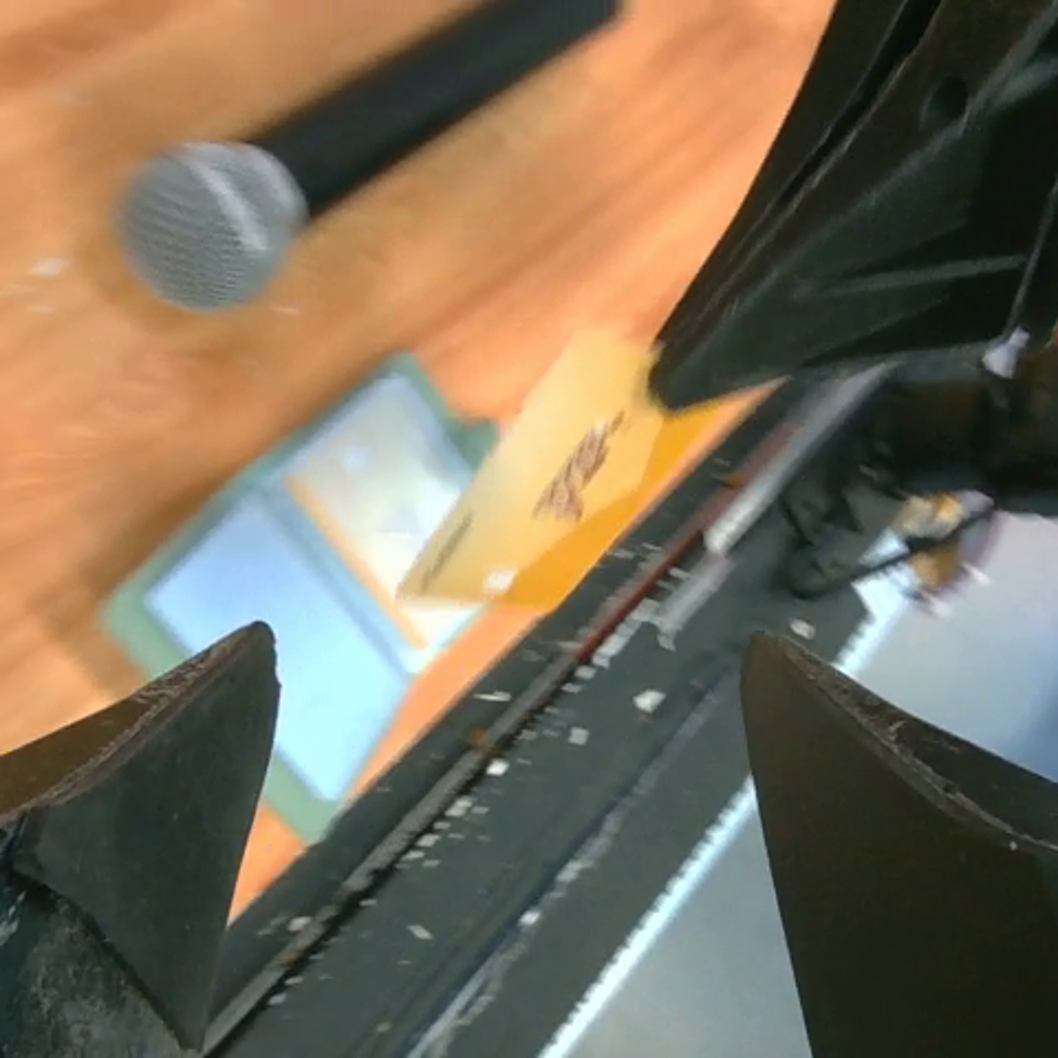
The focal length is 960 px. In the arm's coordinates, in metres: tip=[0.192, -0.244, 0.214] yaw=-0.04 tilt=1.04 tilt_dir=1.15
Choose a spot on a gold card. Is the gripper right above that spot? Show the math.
Gold card: pixel (594, 446)
Spot straight below the gripper: (202, 605)
Offset right in the picture ≈ 0.050 m
Offset up in the picture ≈ 0.041 m
Picture right, in the arm's axes = (cos(yaw), sin(yaw)) = (cos(-0.04), sin(-0.04)) = (0.999, -0.040)
Picture up, in the arm's axes = (-sin(yaw), cos(yaw)) = (0.040, 0.999)
Move = offset right · picture right + offset up · picture up = 0.050 · (0.999, -0.040) + 0.041 · (0.040, 0.999) = (0.052, 0.039) m
Target = tip + move = (0.192, -0.244) + (0.052, 0.039) = (0.244, -0.205) m
Length of the move = √(0.052² + 0.039²) = 0.065 m
Lined up (within 0.02 m)? 0.065 ≥ 0.02, so no
